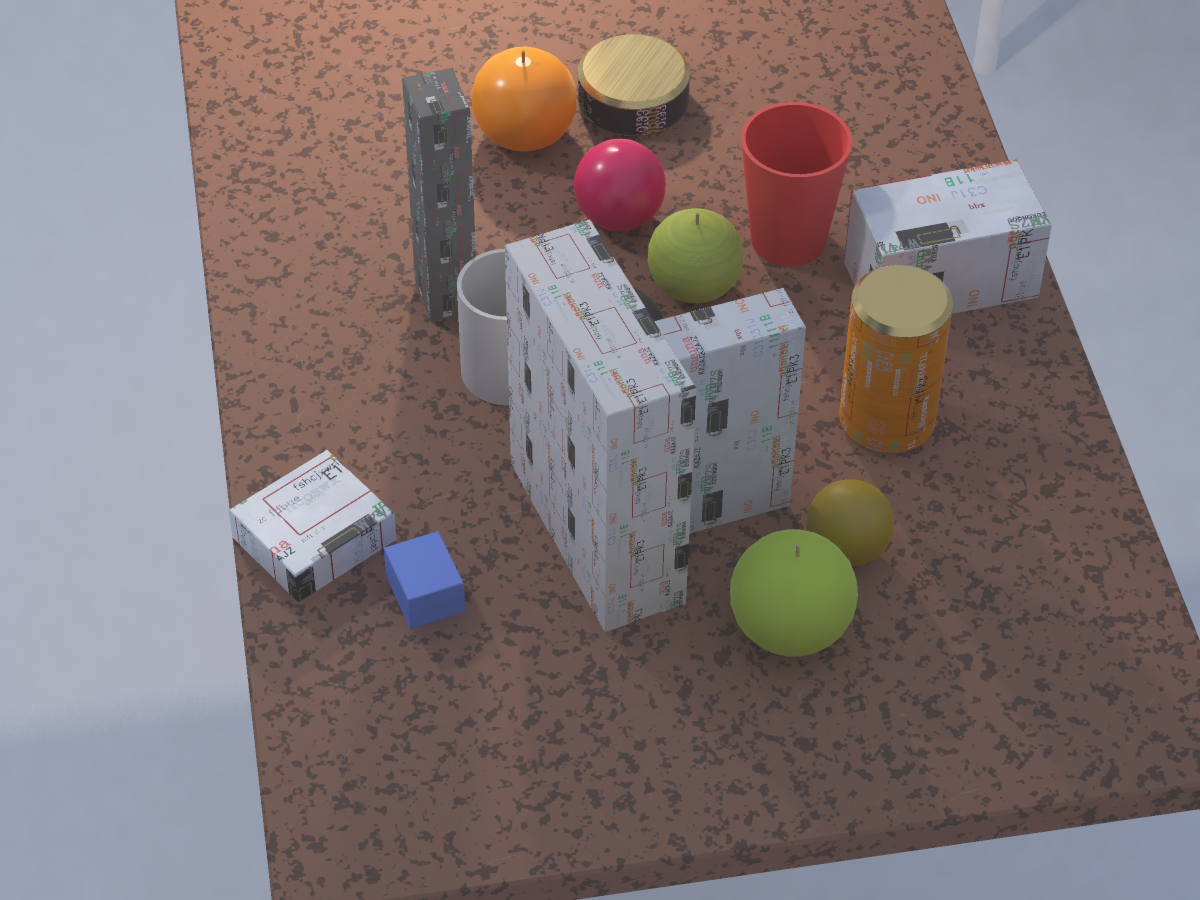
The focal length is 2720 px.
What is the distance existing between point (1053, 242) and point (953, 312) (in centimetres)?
122.1

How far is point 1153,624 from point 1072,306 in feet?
4.385

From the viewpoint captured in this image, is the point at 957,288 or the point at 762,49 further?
the point at 762,49

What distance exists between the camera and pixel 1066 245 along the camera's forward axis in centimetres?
311.3

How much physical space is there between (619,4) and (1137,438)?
3.297 feet

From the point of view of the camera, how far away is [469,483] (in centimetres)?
182.7

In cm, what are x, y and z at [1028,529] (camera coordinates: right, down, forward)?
(28.4, 5.3, 180.4)

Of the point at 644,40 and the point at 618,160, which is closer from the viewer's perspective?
the point at 618,160

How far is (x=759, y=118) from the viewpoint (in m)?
1.928

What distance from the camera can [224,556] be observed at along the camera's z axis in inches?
110.38

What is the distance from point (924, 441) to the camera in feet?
6.059

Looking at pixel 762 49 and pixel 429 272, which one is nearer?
pixel 429 272

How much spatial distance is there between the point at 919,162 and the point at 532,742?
60.0 cm

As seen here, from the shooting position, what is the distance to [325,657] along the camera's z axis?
1730 mm

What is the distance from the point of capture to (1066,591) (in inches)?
69.66

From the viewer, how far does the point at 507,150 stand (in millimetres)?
2045

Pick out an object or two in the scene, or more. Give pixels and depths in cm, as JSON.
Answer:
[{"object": "box", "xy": [312, 525], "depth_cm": 176.4}]

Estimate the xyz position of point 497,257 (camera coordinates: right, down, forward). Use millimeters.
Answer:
(-70, -131, 1856)
